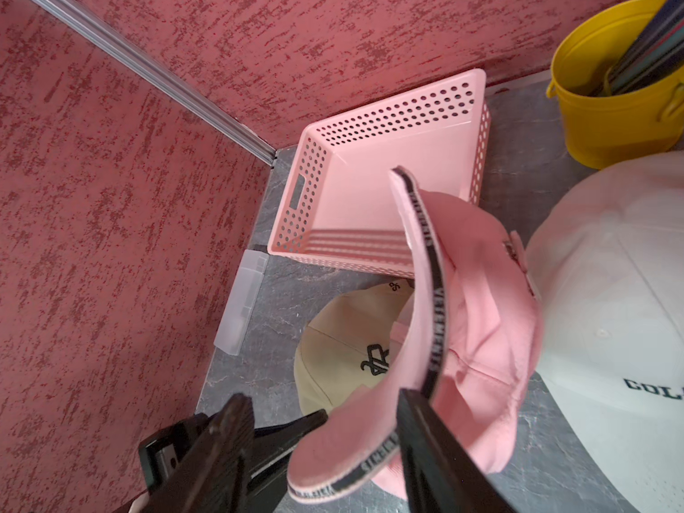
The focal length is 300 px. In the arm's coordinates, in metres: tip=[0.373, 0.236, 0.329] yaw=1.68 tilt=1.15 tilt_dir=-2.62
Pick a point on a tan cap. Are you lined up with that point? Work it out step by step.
Tan cap: at (342, 350)
Spot straight below the gripper: (534, 422)
Gap right in the image: about -0.164 m
Gap up in the image: about 0.068 m
Image right, in the arm's axes = (cos(yaw), sin(yaw)) = (cos(1.68), sin(1.68)) = (-0.109, 0.994)
Image up, in the arm's axes = (-sin(yaw), cos(yaw)) = (-0.994, -0.109)
Move = gap right * image right + gap up * image up = -0.164 * (-0.109, 0.994) + 0.068 * (-0.994, -0.109) = (-0.050, -0.170) m
Target = tip + move = (0.373, 0.236) + (-0.050, -0.170) = (0.323, 0.066) m
Length of the move = sqrt((-0.050)^2 + (-0.170)^2) = 0.177 m
Lined up (within 0.02 m)? 0.177 >= 0.02, so no
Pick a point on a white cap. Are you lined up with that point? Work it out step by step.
White cap: at (642, 251)
Spot straight below the gripper: (534, 422)
Gap right in the image: about 0.113 m
Gap up in the image: about 0.092 m
Image right, in the arm's axes = (cos(yaw), sin(yaw)) = (cos(1.68), sin(1.68)) = (-0.109, 0.994)
Image up, in the arm's axes = (-sin(yaw), cos(yaw)) = (-0.994, -0.109)
Move = gap right * image right + gap up * image up = 0.113 * (-0.109, 0.994) + 0.092 * (-0.994, -0.109) = (-0.104, 0.102) m
Target = tip + move = (0.373, 0.236) + (-0.104, 0.102) = (0.269, 0.338) m
Length of the move = sqrt((-0.104)^2 + 0.102^2) = 0.146 m
Lined up (within 0.02 m)? 0.146 >= 0.02, so no
